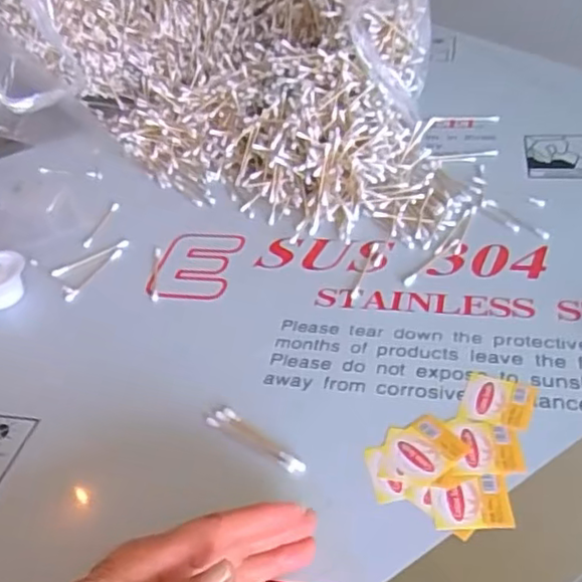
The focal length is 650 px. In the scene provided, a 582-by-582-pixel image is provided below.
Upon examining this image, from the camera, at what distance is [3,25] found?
2.707ft

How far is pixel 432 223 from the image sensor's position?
577mm

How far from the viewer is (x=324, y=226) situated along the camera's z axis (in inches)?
23.26

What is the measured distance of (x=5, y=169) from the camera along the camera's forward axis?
744 mm

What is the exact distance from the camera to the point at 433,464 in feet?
1.275

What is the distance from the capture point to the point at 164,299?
54.4cm

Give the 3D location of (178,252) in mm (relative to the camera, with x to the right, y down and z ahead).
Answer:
(-101, -34, 589)

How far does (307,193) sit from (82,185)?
256mm

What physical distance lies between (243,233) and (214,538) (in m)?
0.350

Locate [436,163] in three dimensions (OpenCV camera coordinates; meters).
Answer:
(0.145, -0.126, 0.644)

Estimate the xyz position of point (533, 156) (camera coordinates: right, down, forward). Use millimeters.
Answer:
(244, -135, 652)

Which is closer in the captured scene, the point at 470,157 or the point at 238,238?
the point at 238,238

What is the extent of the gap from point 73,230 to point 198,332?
0.204 m

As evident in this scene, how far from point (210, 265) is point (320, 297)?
0.365ft

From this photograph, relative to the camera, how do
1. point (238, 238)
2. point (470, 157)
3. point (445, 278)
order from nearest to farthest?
point (445, 278) → point (238, 238) → point (470, 157)

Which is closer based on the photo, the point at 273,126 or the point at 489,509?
the point at 489,509

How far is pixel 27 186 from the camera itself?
2.304 ft

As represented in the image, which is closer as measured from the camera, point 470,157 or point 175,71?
point 470,157

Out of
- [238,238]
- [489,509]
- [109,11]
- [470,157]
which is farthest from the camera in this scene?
[109,11]

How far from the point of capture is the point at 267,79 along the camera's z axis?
2.281 ft

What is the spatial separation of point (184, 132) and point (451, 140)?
288 millimetres

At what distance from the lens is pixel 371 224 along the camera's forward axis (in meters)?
0.585

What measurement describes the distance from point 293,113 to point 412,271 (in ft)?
0.673
